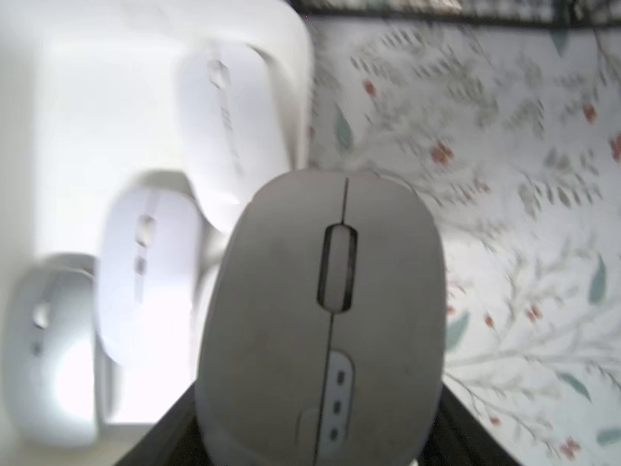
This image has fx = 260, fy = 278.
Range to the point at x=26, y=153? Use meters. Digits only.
0.172

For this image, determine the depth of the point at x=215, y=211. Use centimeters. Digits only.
15.3

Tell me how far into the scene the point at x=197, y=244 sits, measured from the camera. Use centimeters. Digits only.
17.6

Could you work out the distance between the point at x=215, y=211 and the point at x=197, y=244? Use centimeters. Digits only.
3.5

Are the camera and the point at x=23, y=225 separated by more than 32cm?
No

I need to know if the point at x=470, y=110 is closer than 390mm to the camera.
Yes

